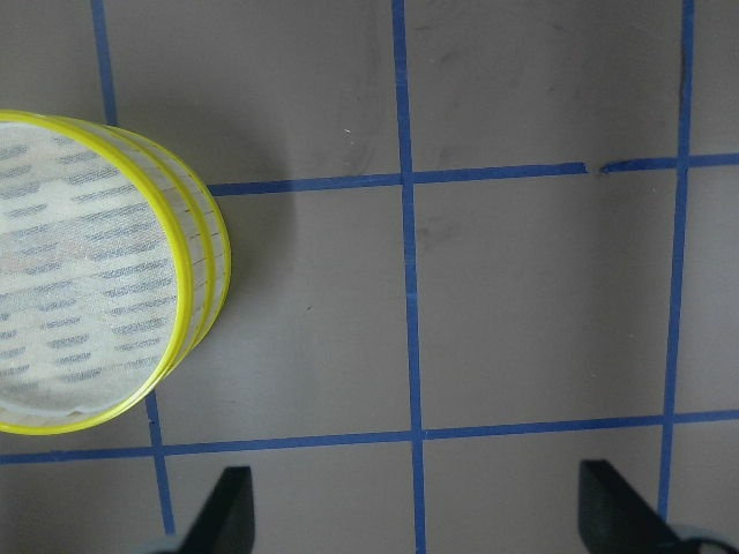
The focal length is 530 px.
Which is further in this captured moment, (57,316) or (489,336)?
(489,336)

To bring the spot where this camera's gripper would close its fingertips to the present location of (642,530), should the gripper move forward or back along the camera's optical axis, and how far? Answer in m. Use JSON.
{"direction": "back", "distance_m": 0.048}

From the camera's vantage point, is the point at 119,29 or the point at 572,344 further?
the point at 572,344

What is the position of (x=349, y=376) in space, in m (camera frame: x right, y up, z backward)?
(-0.025, -0.095, -0.489)

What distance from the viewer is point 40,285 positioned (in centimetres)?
38.1

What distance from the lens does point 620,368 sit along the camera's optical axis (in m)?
0.491

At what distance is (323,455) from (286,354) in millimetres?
105

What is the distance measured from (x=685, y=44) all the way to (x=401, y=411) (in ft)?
1.302

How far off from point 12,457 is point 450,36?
55.0cm

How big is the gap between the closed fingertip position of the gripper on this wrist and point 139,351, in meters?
0.296

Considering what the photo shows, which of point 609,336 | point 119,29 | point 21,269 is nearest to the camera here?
point 21,269

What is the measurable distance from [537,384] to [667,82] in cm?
28.3

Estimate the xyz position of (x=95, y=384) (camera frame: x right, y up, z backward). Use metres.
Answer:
(-0.208, -0.083, -0.395)

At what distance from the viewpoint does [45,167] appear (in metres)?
0.364

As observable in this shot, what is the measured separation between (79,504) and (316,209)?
0.368 m

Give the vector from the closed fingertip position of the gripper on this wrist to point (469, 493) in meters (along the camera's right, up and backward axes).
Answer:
(0.079, -0.152, -0.354)

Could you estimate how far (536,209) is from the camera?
1.513 ft

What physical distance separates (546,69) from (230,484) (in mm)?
417

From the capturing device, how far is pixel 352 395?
492mm

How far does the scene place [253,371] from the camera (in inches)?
19.14

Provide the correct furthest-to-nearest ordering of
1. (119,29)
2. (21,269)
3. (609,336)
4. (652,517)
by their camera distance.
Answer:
(609,336) → (119,29) → (21,269) → (652,517)

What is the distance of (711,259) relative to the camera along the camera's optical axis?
472mm

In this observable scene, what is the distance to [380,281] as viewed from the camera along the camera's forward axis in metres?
0.471

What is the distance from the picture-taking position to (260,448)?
1.644 feet

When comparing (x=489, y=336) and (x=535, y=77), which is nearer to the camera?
(x=535, y=77)

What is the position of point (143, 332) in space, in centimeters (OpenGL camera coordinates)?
(-17.0, -4.3, -38.9)

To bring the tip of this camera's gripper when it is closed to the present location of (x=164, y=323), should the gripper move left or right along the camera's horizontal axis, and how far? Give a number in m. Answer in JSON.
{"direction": "left", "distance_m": 0.165}
